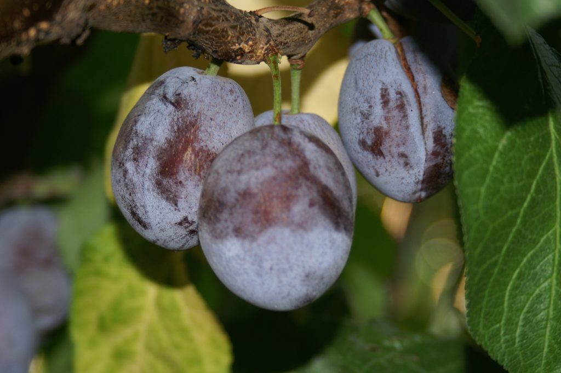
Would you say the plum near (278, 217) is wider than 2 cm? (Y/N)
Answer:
Y
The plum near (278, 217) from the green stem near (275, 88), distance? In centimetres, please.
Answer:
about 3.8 cm
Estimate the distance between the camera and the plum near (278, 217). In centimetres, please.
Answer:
about 20.5 cm
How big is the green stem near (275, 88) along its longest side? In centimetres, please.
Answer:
about 1.7 cm
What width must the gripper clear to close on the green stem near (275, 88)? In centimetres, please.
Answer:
about 0.2 cm
